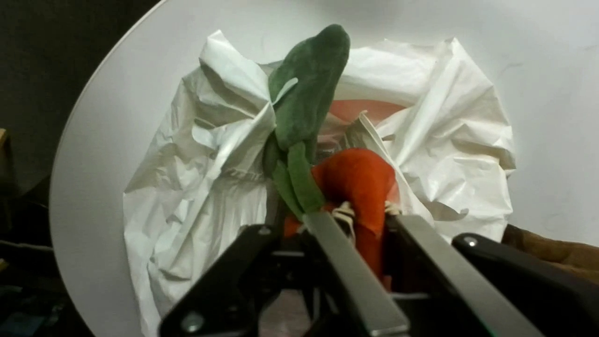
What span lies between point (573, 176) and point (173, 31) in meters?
0.39

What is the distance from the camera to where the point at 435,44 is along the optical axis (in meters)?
0.28

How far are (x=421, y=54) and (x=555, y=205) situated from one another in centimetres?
21.9

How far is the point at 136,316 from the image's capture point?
0.52m

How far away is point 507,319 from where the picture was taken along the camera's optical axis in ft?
0.24

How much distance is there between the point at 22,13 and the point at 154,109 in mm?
1364

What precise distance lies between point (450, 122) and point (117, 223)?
0.39 metres

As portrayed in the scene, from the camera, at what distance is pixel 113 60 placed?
1.005 ft

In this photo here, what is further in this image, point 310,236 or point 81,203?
point 81,203

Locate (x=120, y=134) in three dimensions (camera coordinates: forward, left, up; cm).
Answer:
(34.8, 18.4, 3.7)

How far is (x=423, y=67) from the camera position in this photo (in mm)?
284

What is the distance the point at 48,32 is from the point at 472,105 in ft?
5.04

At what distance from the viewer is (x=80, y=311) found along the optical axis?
1.705ft

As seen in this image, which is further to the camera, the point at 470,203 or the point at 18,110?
the point at 18,110

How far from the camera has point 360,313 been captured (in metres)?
0.08

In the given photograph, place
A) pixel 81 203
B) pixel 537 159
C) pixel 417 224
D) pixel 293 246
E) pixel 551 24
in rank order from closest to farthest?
pixel 293 246 → pixel 417 224 → pixel 551 24 → pixel 537 159 → pixel 81 203

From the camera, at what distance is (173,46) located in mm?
297

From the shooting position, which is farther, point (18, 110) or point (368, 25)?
point (18, 110)

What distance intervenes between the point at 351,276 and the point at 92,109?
33.6 centimetres

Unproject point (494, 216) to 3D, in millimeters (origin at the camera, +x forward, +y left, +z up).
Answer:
(289, -163, -38)

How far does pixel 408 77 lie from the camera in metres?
0.28

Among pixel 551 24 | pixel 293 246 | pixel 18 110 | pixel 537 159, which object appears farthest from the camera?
pixel 18 110

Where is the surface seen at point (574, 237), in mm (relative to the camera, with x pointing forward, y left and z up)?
(372, -295, -72)
